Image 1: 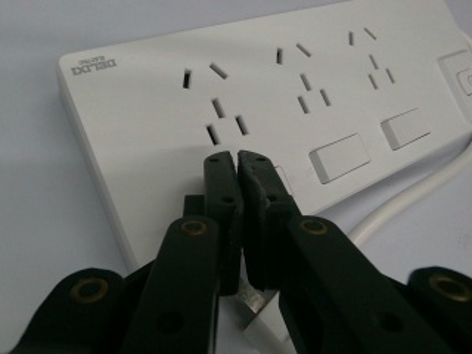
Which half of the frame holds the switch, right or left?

right

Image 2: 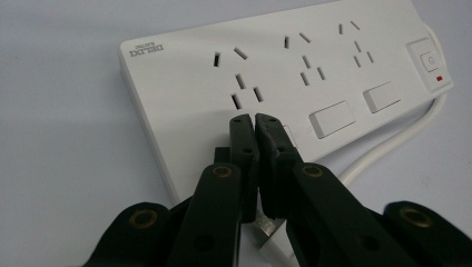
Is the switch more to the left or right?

right

